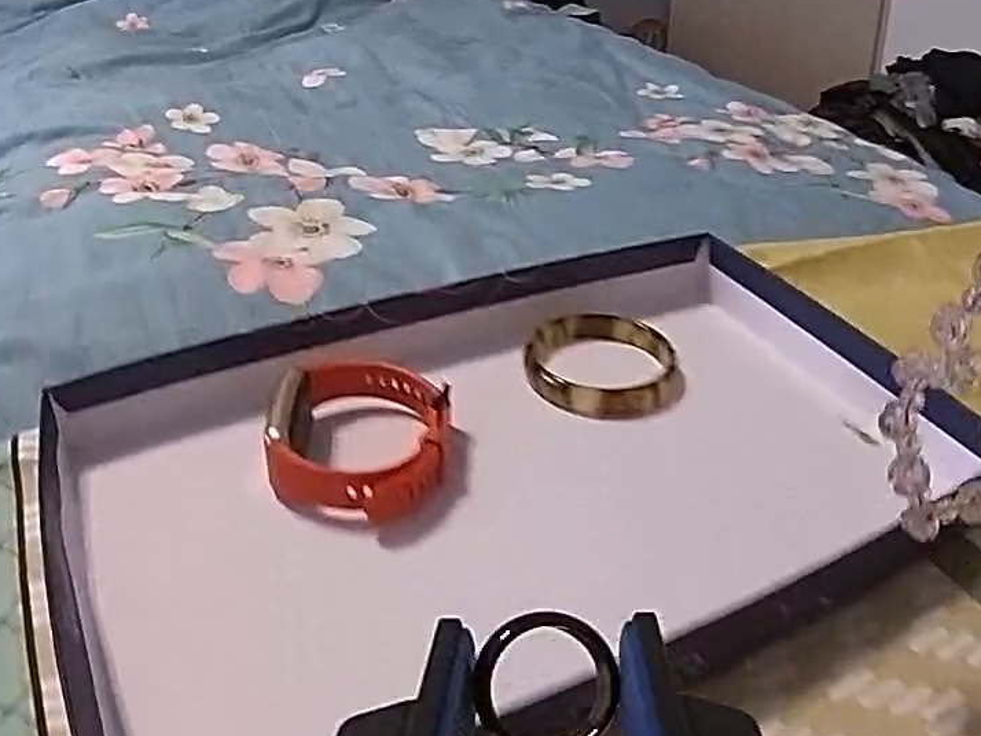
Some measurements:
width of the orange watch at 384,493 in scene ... 6.1 cm
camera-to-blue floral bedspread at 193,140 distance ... 76.1 cm
